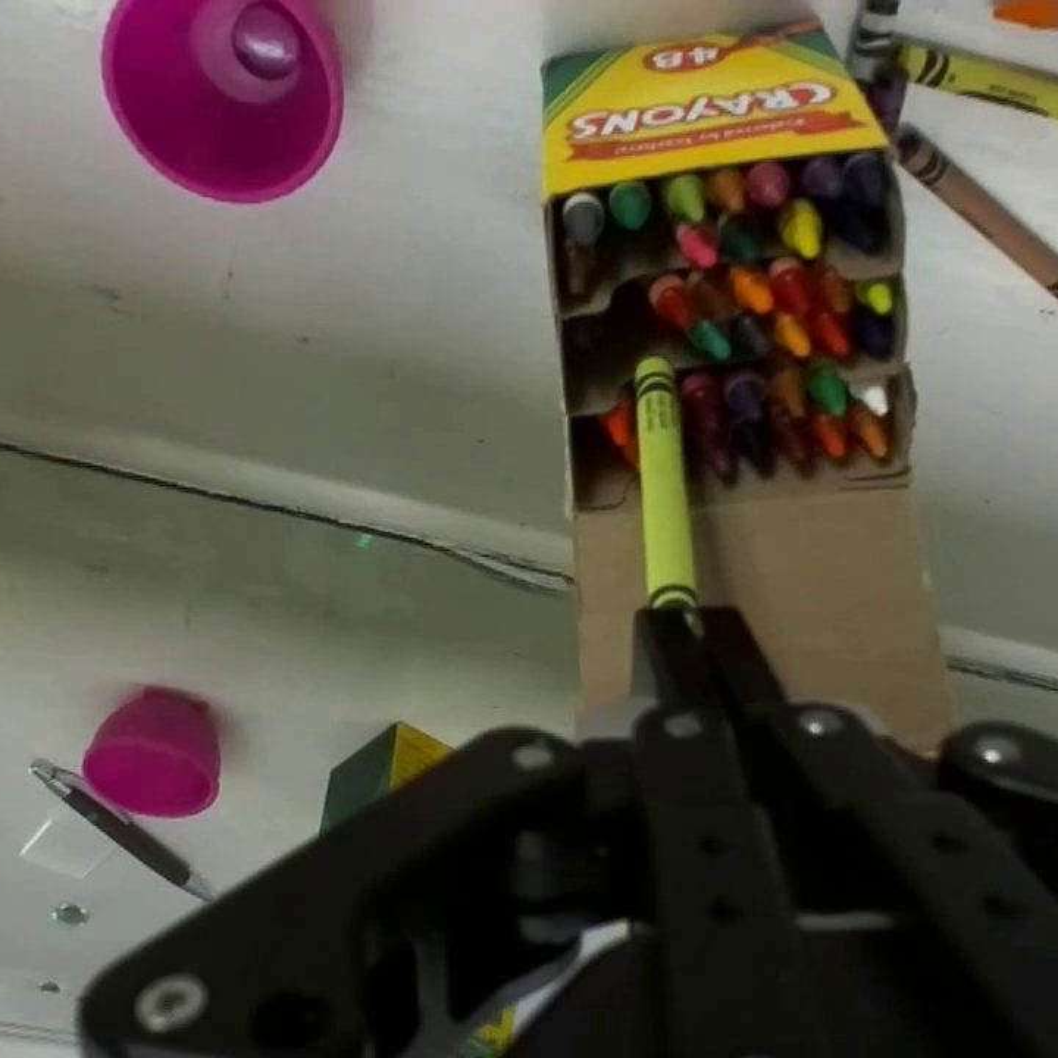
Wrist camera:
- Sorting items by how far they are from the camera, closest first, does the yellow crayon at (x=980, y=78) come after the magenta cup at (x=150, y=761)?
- No
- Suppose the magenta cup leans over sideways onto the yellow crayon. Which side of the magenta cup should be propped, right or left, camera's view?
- Right
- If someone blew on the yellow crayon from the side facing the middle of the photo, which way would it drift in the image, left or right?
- Right
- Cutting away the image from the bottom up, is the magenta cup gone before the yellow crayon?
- Yes
